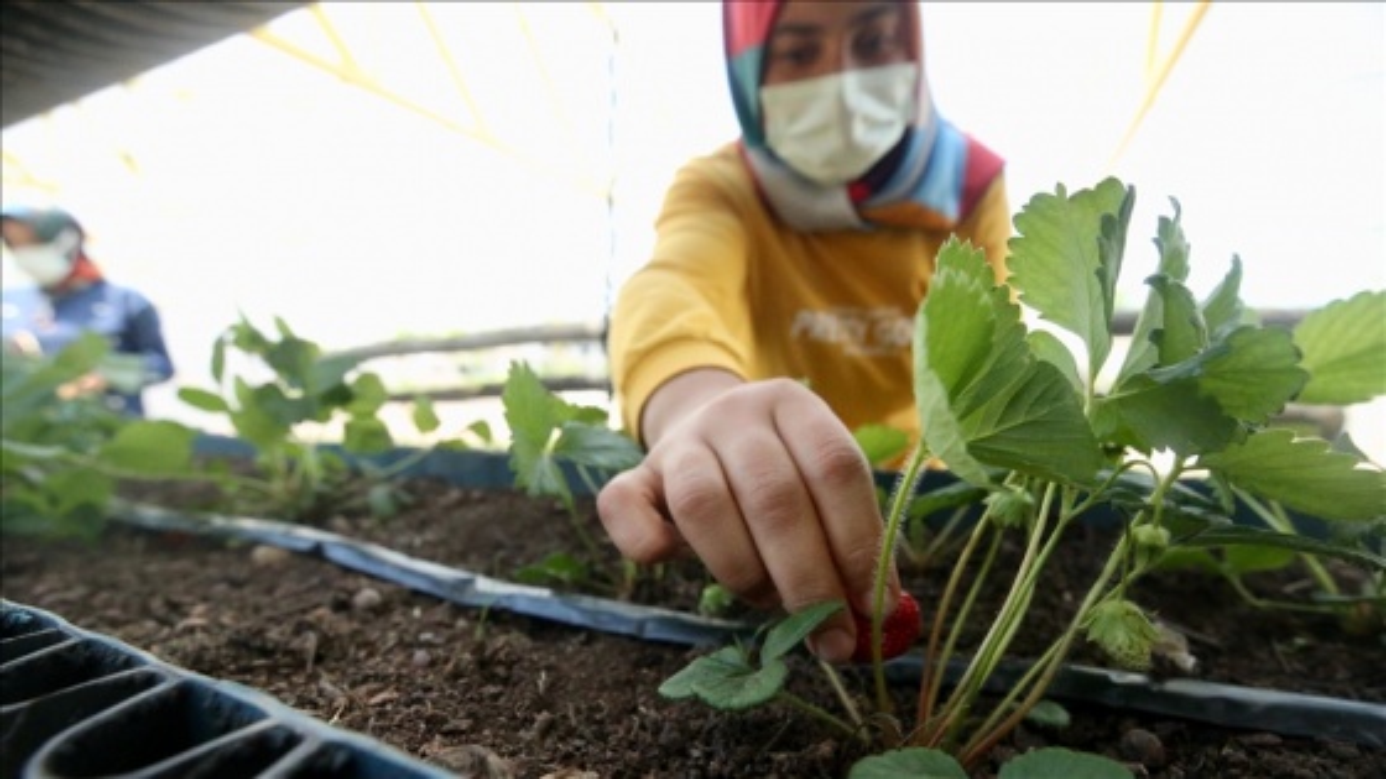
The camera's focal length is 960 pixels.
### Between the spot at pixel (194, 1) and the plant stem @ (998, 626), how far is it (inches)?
23

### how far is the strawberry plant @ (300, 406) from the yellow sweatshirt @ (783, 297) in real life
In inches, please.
17

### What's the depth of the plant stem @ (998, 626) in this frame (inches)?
15

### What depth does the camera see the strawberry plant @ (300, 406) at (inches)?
31

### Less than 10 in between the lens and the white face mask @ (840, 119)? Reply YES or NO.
NO

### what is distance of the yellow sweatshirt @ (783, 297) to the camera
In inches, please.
34

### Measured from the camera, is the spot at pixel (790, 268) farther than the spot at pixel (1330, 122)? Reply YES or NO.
YES

